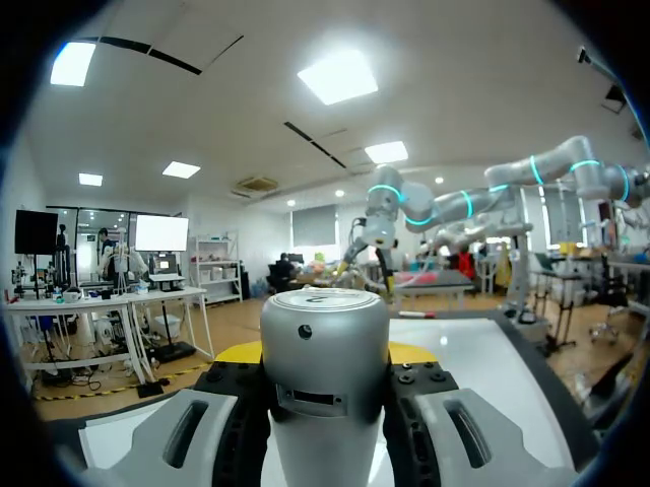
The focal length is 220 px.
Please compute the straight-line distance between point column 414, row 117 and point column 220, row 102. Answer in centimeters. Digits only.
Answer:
227.3
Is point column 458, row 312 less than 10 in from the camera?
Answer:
no
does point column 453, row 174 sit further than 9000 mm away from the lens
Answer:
no
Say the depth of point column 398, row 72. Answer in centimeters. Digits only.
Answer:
142.5
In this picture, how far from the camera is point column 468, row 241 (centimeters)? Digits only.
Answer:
142.4
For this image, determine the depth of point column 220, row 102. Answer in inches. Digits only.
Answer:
66.0
